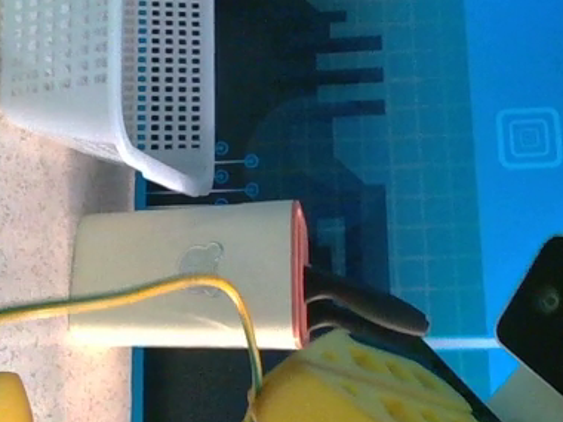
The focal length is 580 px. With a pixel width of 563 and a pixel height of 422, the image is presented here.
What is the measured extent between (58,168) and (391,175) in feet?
1.279

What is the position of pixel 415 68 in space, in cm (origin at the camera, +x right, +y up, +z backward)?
(17.1, 18.1, -72.3)

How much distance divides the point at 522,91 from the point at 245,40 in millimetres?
360

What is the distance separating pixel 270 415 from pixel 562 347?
0.095m

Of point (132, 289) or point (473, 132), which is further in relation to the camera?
point (473, 132)

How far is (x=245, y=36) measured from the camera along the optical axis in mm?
758

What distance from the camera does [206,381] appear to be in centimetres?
70.4

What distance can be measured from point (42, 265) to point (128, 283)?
0.073 meters

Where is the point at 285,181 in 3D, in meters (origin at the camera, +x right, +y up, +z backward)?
(0.005, 0.038, -0.728)

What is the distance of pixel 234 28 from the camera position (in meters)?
0.761

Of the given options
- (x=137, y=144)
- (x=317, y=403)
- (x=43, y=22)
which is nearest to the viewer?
(x=317, y=403)

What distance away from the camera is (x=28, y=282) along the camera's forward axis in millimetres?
453

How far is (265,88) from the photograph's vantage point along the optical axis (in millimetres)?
746

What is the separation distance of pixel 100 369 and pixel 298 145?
348mm

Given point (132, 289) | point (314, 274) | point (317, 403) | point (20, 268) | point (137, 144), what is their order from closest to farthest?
point (317, 403)
point (20, 268)
point (132, 289)
point (314, 274)
point (137, 144)

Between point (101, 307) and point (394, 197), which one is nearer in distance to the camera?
point (101, 307)

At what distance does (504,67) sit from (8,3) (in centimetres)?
56.0

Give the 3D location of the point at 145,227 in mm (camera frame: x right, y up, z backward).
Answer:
(-122, -14, -525)

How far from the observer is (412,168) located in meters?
0.709

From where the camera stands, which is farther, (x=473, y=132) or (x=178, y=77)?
(x=473, y=132)

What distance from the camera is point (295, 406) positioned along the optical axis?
12.2 cm

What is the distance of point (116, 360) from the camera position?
0.616 meters

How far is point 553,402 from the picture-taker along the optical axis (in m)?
0.173
